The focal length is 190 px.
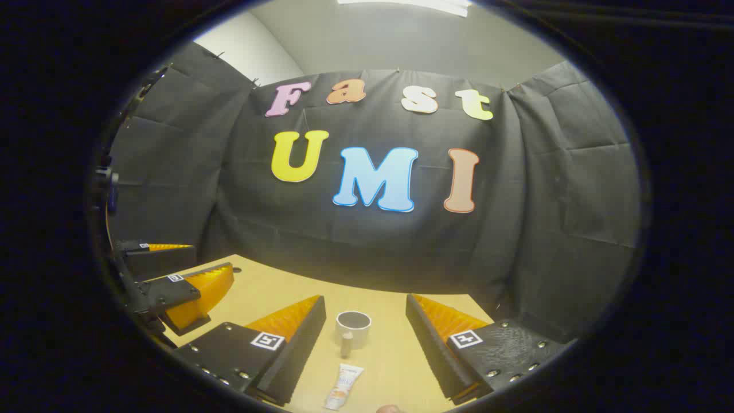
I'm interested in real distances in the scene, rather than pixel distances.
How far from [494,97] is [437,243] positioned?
3.503ft

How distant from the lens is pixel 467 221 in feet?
2.379

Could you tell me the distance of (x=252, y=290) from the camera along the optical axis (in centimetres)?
46.8

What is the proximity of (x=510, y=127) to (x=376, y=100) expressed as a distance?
77.6 cm

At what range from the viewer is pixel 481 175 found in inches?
28.39

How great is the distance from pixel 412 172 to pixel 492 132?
1.762 feet

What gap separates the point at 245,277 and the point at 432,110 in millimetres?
1193

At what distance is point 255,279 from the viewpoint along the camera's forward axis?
21.45 inches

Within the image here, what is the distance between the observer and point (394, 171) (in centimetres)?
77.6

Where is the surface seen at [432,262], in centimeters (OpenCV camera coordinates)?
(28.0, 24.9, 74.1)

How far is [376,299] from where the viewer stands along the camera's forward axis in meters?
0.583

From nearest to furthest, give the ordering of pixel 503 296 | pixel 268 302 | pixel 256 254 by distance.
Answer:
1. pixel 268 302
2. pixel 503 296
3. pixel 256 254

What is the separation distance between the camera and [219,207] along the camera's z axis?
839mm

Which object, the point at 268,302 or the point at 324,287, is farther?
the point at 324,287

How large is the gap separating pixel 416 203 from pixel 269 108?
113.1cm

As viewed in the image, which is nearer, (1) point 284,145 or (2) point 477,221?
(2) point 477,221

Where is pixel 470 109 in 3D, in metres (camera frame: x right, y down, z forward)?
(0.556, -0.632, 0.735)

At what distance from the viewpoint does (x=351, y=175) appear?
2.655 feet

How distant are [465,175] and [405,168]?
278 mm

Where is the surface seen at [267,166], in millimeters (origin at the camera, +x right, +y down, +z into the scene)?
(-548, -279, 869)

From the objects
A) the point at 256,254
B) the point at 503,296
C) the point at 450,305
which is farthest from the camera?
the point at 256,254

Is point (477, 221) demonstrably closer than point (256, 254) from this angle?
Yes

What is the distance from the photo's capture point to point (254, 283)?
1.701ft
